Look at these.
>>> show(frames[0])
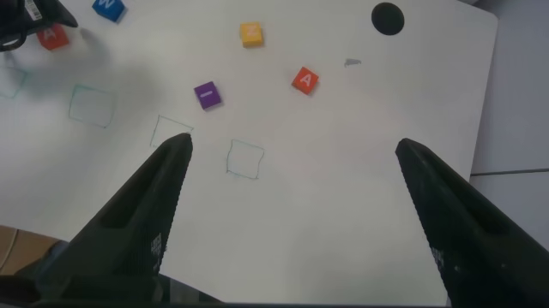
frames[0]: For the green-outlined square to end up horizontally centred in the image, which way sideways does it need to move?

right

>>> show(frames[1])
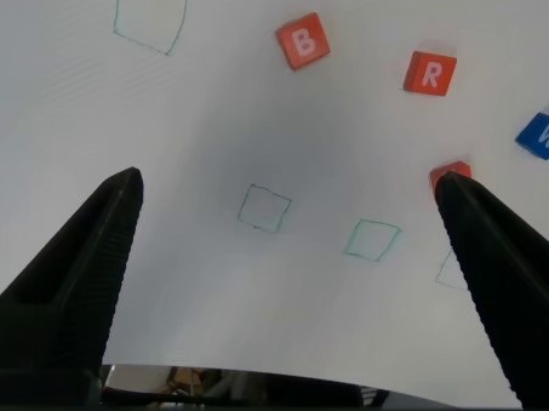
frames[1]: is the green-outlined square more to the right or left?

right

